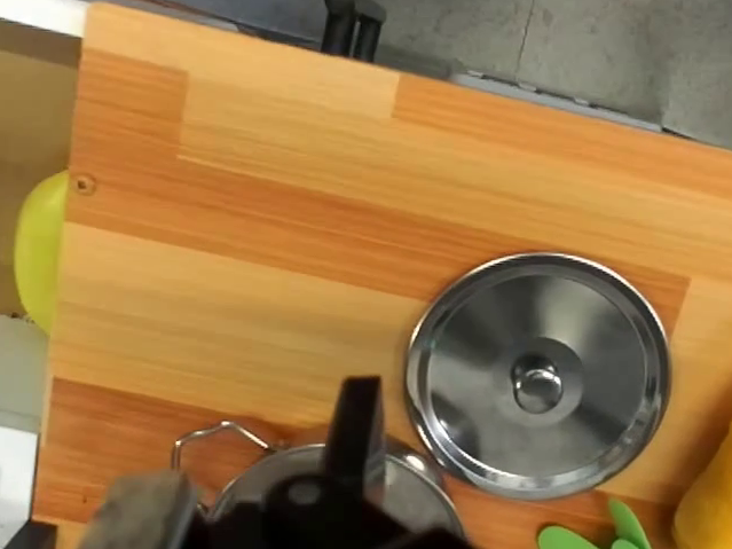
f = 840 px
estimated depth of the spot at (437, 365) (centimeters):
31
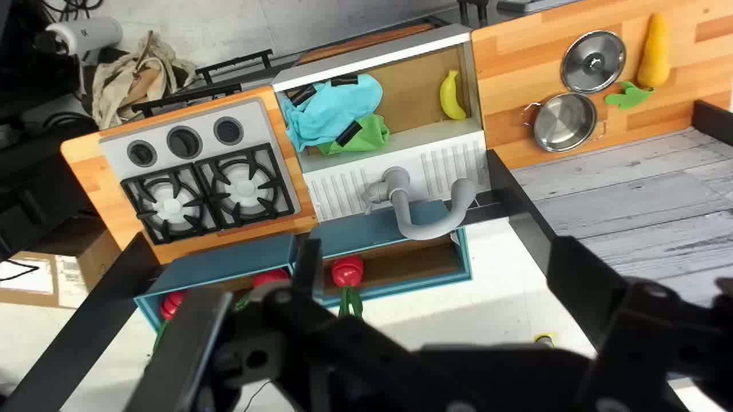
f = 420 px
estimated depth of the spot at (202, 154) (centimeters):
75
